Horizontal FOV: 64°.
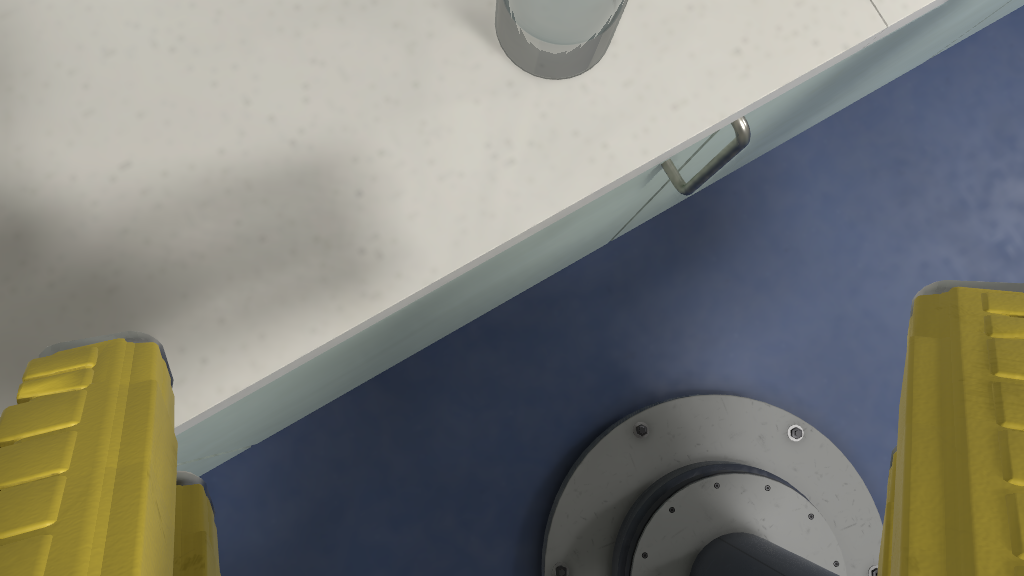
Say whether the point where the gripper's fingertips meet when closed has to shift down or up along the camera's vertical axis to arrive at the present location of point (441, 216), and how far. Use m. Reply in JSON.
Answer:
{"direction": "up", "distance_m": 0.059}

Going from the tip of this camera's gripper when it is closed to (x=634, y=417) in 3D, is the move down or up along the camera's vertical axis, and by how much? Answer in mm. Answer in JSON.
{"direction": "down", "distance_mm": 180}

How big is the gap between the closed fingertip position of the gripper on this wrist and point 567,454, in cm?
118.4

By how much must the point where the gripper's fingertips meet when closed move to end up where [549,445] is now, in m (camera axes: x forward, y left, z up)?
(1.156, -0.056, -0.229)

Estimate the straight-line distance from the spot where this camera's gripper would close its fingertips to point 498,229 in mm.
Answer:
284

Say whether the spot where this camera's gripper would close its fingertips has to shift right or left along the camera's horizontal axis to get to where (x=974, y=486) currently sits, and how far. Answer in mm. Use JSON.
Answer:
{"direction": "right", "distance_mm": 45}

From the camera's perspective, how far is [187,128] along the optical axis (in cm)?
42.2

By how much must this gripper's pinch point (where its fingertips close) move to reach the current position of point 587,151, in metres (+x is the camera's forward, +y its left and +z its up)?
(0.287, -0.036, 0.095)

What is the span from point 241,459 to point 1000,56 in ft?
4.778

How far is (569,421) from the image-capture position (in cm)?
130.8

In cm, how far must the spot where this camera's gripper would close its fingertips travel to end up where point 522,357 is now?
117.5

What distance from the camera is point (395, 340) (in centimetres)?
88.2

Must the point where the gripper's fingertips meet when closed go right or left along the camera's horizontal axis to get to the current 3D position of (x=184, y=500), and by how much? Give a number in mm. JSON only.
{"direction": "left", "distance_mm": 62}

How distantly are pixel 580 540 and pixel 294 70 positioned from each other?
97.7 centimetres

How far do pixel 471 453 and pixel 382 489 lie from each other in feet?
0.490

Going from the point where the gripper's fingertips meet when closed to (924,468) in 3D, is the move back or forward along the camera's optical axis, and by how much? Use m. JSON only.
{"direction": "back", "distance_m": 0.055}

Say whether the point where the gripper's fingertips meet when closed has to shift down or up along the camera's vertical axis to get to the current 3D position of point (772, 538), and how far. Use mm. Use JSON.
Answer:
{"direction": "down", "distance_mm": 336}

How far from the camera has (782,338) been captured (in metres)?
1.345

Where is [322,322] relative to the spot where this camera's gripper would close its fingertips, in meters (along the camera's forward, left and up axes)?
(0.268, 0.100, 0.005)

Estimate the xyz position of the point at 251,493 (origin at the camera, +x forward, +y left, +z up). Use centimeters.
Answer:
(126.5, 40.4, -31.9)
